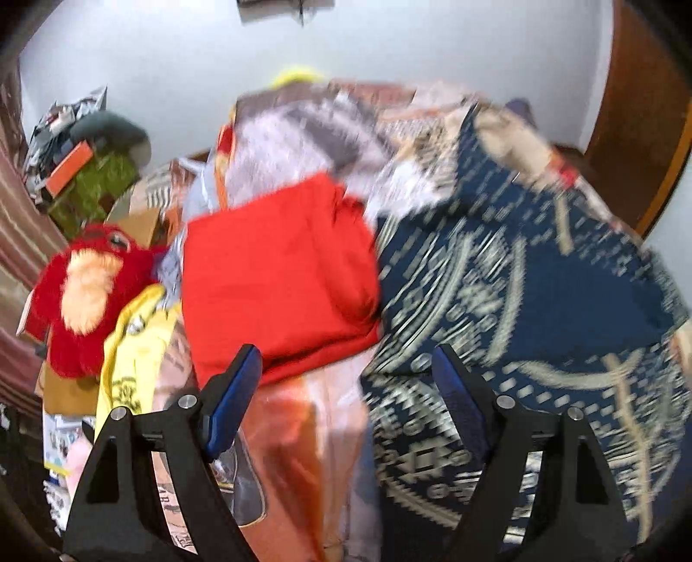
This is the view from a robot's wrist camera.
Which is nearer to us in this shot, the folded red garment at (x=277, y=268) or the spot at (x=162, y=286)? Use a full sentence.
Of the folded red garment at (x=277, y=268) and the spot at (x=162, y=286), the one in front from the camera's view is the folded red garment at (x=277, y=268).
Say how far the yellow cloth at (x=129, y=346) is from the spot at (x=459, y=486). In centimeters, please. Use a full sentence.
The spot at (x=459, y=486) lies at a distance from the yellow cloth at (x=129, y=346) of about 37.1 centimeters.
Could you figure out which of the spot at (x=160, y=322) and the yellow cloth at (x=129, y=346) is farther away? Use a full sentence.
Checking the spot at (x=160, y=322) against the yellow cloth at (x=129, y=346), the farther from the camera turns out to be the spot at (x=160, y=322).
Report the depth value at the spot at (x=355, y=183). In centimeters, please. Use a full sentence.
The spot at (x=355, y=183) is at a depth of 40.2 centimeters.
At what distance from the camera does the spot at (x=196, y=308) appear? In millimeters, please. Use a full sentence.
Looking through the camera, the spot at (x=196, y=308) is about 259 millimeters away.
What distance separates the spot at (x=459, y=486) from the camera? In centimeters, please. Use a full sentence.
The estimated depth of the spot at (x=459, y=486) from the camera is 12.8 centimeters.
